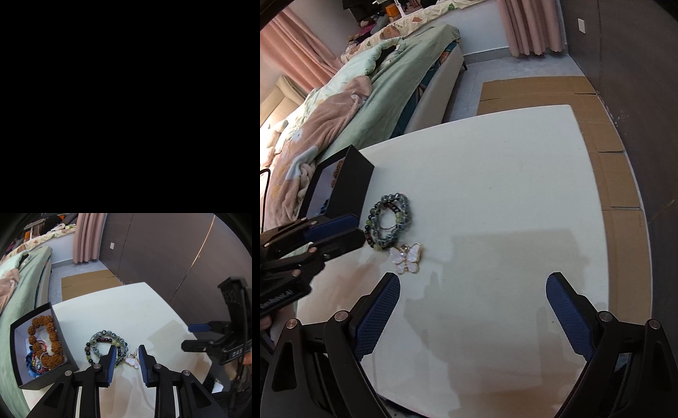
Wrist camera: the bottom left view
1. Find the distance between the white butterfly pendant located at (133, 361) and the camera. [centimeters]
16.5 centimeters
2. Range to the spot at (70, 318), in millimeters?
185 millimeters
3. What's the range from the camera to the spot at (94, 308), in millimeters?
215 millimeters
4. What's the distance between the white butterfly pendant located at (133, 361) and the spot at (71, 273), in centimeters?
134.3 centimeters
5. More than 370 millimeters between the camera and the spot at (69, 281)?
yes
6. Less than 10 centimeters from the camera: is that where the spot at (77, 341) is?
no
